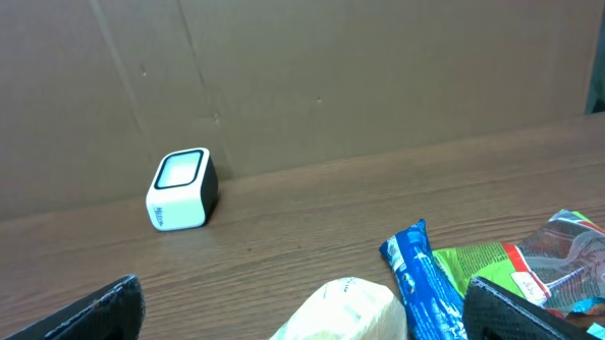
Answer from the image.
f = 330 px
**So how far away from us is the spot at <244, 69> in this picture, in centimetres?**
56.7 cm from the camera.

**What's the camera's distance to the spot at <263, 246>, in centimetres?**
Somewhere near 43.0 cm.

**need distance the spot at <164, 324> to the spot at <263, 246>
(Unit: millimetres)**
roughly 142 mm

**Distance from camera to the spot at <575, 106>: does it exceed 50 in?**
No.

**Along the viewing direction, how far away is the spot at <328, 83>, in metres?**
The spot at <328, 83> sits about 0.572 m away.

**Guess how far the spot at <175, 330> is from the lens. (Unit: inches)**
Close to 13.0 in.

